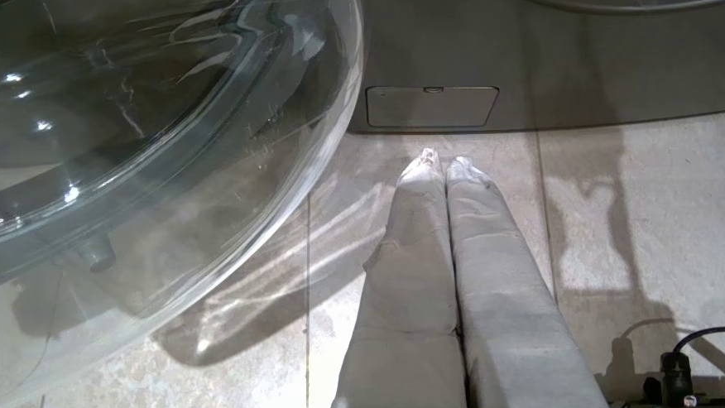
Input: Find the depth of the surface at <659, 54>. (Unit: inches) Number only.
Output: 23.3
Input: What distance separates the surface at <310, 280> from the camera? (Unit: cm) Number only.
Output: 73.4
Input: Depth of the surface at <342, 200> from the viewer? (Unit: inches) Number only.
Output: 30.1
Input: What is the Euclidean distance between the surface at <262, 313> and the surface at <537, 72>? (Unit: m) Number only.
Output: 0.460
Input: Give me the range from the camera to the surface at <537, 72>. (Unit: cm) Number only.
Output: 61.9
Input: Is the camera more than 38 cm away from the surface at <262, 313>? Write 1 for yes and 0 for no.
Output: 1
